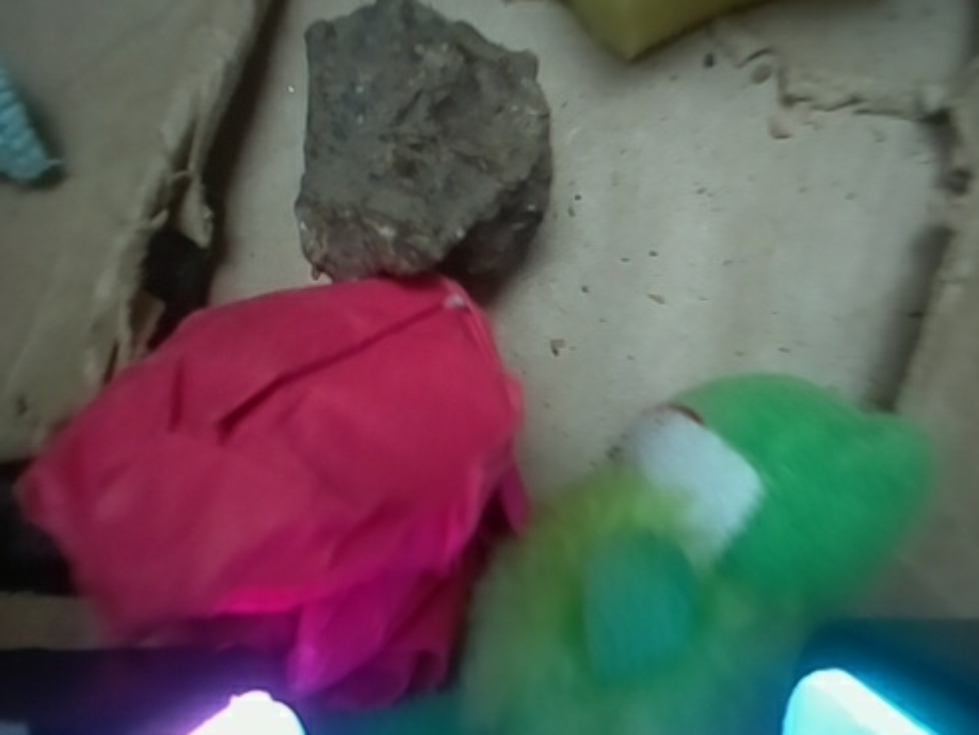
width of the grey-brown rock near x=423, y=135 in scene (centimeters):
3.1
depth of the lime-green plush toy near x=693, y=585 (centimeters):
7.2
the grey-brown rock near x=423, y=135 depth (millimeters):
79
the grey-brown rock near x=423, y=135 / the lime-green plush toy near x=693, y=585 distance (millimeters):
62
